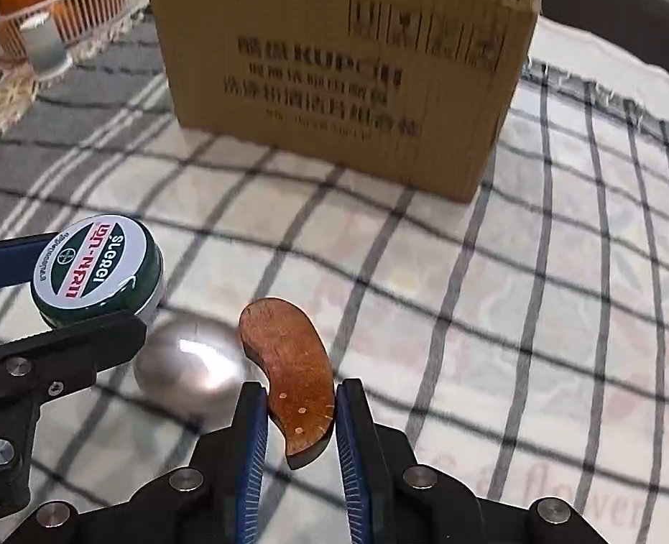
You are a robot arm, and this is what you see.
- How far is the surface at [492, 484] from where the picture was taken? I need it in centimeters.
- The depth is 19.5 cm.
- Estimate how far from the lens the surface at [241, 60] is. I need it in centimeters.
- Somewhere near 25.2 cm.
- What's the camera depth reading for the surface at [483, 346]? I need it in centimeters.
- Around 23.7 cm.
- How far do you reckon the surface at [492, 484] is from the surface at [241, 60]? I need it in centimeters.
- Estimated: 28.3 cm.
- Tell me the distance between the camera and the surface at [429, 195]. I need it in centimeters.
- 29.7 cm or so.
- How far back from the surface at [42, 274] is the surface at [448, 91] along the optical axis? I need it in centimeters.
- It's 9.8 cm deeper.
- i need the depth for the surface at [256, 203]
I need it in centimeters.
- The depth is 28.5 cm.
